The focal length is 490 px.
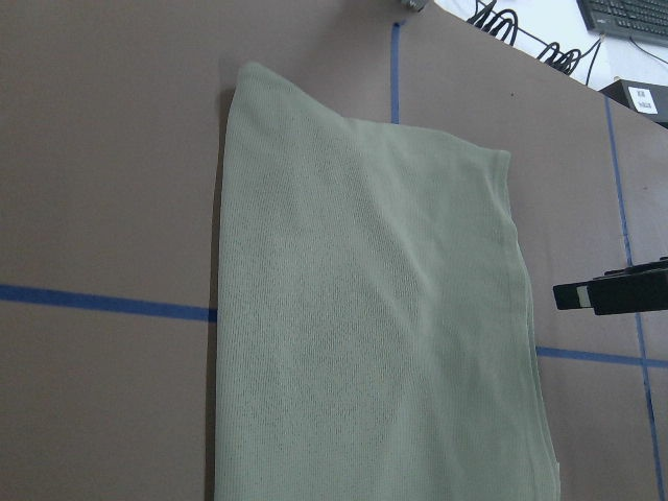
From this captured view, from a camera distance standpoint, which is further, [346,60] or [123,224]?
[346,60]

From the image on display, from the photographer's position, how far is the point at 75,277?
317 millimetres

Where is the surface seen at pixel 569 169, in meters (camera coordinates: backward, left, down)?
(-0.639, -0.309, -0.110)

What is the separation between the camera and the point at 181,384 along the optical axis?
0.33 m

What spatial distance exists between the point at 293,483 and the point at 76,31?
367mm

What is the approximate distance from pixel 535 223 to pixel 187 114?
410 mm

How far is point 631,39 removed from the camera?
107.2 centimetres

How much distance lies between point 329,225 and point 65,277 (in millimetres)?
205

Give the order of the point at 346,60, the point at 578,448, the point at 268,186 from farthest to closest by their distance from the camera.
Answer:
1. the point at 578,448
2. the point at 346,60
3. the point at 268,186

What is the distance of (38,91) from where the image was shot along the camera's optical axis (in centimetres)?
33.2

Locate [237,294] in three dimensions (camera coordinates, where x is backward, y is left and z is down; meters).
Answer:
(-0.363, 0.073, 0.031)

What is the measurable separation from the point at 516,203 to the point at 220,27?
36.9 cm

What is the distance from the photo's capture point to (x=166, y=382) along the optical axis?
12.96 inches

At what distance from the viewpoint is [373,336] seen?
417 mm

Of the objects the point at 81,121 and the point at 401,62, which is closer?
the point at 81,121

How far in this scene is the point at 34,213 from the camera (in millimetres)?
314

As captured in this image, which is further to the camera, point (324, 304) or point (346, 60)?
point (346, 60)

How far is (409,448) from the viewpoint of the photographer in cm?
40.9

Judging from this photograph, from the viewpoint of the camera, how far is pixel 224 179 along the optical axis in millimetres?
385

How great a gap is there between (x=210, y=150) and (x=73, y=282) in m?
0.14

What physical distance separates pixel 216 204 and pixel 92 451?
0.620 feet

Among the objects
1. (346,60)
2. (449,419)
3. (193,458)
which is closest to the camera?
(193,458)

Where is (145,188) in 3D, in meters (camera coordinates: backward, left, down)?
(-0.354, 0.138, -0.047)
